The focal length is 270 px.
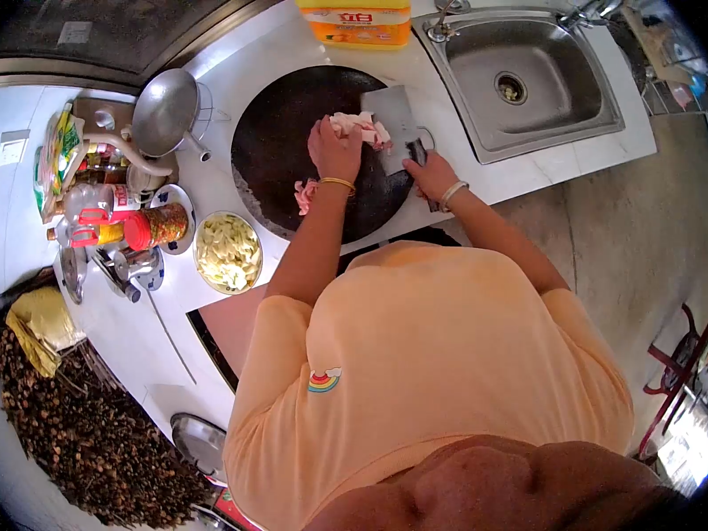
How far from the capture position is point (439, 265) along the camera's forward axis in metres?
0.284

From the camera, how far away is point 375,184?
1.658 ft

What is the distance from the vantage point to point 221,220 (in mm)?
563

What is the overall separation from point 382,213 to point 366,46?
1.195ft

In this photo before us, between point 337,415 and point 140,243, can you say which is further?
point 140,243

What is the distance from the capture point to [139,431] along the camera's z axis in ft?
4.794

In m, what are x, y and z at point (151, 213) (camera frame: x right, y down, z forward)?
(-0.470, -0.123, 0.495)

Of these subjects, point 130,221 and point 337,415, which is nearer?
point 337,415

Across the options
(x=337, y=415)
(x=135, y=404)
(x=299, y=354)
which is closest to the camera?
(x=337, y=415)

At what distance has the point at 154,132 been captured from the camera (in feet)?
1.491

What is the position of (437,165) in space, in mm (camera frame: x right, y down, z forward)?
(145, -172, 432)

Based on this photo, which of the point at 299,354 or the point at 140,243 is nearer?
the point at 299,354

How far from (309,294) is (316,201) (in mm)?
159

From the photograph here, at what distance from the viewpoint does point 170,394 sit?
0.859m

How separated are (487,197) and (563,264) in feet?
4.008

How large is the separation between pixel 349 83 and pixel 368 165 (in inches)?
7.06

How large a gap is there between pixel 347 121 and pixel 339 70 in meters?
0.132

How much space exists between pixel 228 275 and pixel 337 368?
1.498 ft

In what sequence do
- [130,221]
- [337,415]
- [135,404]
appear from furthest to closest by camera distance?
1. [135,404]
2. [130,221]
3. [337,415]

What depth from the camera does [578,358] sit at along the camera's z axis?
172 millimetres

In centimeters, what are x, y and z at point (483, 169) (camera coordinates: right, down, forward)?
(26.6, -19.7, 48.8)

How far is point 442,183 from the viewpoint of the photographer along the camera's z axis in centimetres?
42.4

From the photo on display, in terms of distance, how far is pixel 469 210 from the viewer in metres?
0.398
